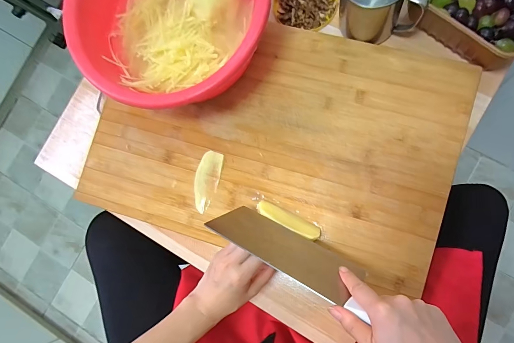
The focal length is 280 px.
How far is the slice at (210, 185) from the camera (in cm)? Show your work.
Edges: (214, 151), (197, 211)
Physical span: about 9.2 cm
Span in the image = sqrt((214 - 197)^2 + (211 - 151)^2) = 62 px
Depth = focal length * physical span / span in the image = 280 * 9.2 / 62 = 41.5 cm
